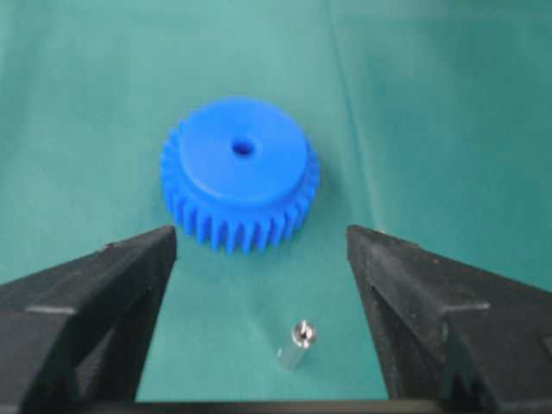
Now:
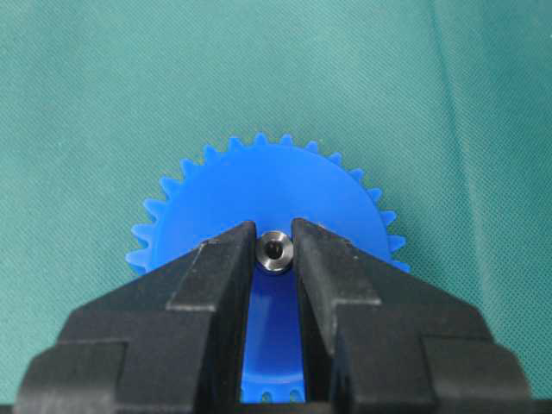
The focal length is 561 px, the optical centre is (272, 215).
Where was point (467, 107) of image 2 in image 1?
[362, 100]
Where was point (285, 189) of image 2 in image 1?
[252, 116]
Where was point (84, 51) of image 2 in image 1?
[134, 66]
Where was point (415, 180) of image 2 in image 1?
[330, 136]
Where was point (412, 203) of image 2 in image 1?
[329, 148]
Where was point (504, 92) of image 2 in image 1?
[383, 93]
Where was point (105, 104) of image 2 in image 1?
[147, 93]
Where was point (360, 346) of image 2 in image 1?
on the gripper
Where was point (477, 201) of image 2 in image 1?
[368, 148]
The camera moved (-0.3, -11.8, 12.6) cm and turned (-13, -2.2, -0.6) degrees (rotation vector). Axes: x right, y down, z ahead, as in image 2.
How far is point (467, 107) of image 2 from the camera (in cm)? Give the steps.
Same point in image 1: (362, 100)
Lens distortion: small
Without the rotation = (362, 100) rotated by (13, 2.2, 0.6) degrees = (394, -42)
Shift in y = -42 − 107 = -149 px
Pixels from centre = -42 − 215 = -257 px
Depth = (focal length × move down − pixels from centre × move ahead) ÷ shift = (561 × (-11.8) − (-257) × 12.6) ÷ (-149) = (-6619.8 − (-3238.2)) ÷ (-149) = -3381.6 ÷ (-149) = 22.7 cm
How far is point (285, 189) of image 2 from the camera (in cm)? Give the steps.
Same point in image 1: (252, 116)
Lens distortion: small
Without the rotation = (252, 116) rotated by (13, 2.2, 0.6) degrees = (275, -23)
Shift in y = -23 − 189 = -212 px
Pixels from centre = -23 − 215 = -238 px
Depth = (focal length × move down − pixels from centre × move ahead) ÷ shift = (561 × (-11.8) − (-238) × 12.6) ÷ (-212) = (-6619.8 − (-2998.8)) ÷ (-212) = -3621 ÷ (-212) = 17.1 cm
